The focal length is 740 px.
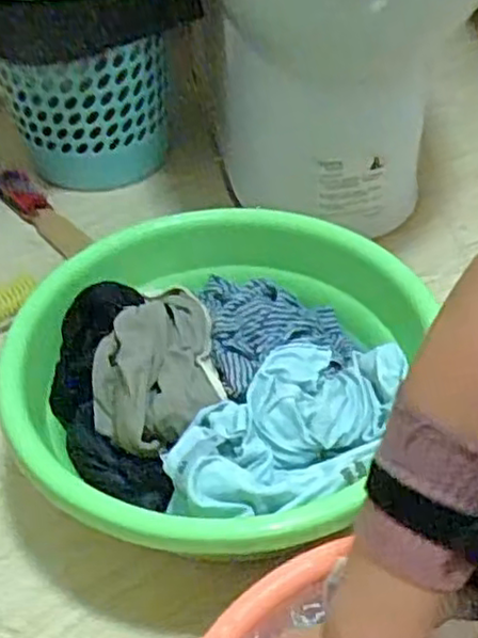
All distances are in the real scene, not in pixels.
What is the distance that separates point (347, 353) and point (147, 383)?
0.20 m

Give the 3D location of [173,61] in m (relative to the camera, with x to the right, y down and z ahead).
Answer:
(-0.077, -0.302, 0.921)

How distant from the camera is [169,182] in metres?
1.02

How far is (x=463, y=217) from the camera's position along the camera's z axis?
2.990ft

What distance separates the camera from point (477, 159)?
3.204 feet

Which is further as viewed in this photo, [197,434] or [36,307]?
[36,307]

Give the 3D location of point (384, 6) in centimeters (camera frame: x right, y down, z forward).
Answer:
(13.1, -27.7, 69.6)

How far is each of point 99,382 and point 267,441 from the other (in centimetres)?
15.5

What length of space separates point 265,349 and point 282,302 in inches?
3.08

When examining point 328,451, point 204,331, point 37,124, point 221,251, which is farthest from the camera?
point 37,124

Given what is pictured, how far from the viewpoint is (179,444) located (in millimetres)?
553

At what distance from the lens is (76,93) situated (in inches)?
34.32

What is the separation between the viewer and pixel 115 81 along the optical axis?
866 mm

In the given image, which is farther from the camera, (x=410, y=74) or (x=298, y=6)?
(x=410, y=74)

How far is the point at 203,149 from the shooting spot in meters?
1.00

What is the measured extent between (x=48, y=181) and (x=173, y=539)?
0.63 meters

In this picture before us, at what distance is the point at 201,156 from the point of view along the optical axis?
1006 mm

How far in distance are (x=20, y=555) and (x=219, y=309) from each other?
0.895 ft

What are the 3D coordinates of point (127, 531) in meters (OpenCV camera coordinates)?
(-0.075, 0.144, 0.485)

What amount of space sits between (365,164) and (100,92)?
309 millimetres

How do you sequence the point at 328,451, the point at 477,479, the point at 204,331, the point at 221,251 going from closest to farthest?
the point at 477,479
the point at 328,451
the point at 204,331
the point at 221,251

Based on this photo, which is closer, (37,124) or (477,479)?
(477,479)

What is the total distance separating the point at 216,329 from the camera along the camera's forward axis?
25.31 inches
